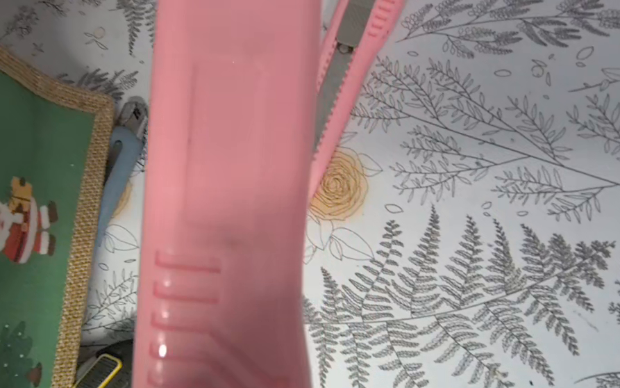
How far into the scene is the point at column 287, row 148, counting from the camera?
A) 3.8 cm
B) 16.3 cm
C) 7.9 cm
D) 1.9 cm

C

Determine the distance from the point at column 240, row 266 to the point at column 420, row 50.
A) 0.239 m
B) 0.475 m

A

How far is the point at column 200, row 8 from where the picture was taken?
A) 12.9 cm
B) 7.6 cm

B

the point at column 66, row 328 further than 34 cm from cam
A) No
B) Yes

A

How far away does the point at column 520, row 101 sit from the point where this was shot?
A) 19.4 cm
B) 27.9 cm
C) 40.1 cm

B

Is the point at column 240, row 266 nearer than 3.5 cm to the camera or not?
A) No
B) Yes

A

